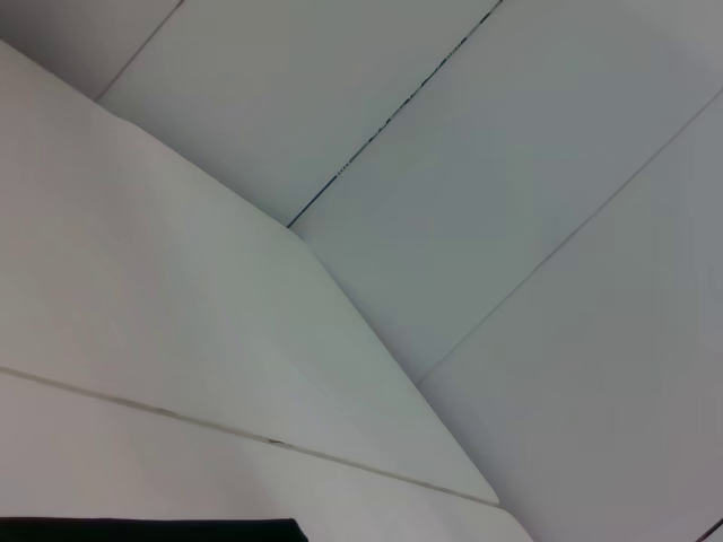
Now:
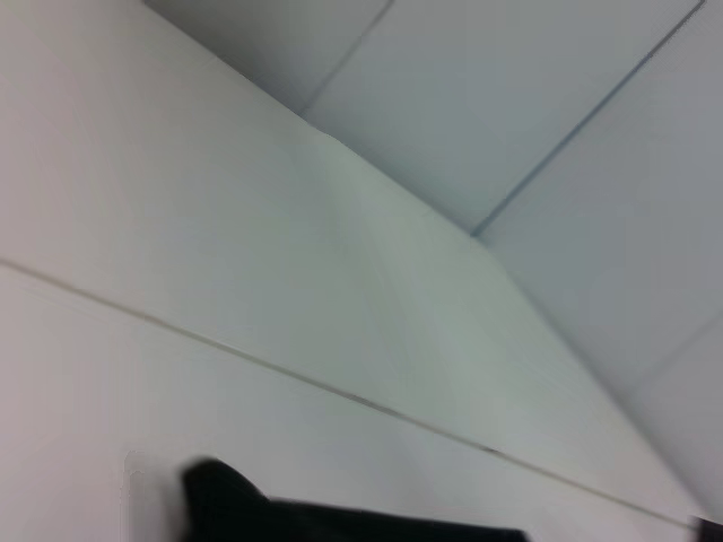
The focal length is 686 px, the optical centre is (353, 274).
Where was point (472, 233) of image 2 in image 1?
[288, 225]
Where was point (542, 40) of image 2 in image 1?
[348, 37]
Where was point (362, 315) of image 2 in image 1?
[141, 313]
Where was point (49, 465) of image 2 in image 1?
out of view
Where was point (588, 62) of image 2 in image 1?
[391, 62]
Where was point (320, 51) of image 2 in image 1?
[116, 34]
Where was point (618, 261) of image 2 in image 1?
[420, 252]
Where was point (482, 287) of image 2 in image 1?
[292, 280]
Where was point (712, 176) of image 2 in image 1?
[499, 173]
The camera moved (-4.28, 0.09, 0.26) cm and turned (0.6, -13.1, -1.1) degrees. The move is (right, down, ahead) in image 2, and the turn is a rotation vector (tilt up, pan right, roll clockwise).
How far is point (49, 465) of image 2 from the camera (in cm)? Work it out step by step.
In image 1: out of view, so can't triangulate
Depth ≈ 22.6 cm
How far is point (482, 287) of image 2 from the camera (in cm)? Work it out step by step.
In image 1: (292, 280)
Lens distortion: small
With the camera's turn undone = (292, 280) rotated by (-0.6, 13.1, 1.1) degrees = (449, 288)
Shift in x = 449 − 482 = -33 px
Pixels from centre = 449 − 353 = 96 px
Depth = (focal length × move right − pixels from centre × move ahead) / shift = (686 × (-4.28) − 96 × 0.26) / (-33) = (-2936.08 − 24.96) / (-33) = -2961.04 / (-33) = 89.7 cm
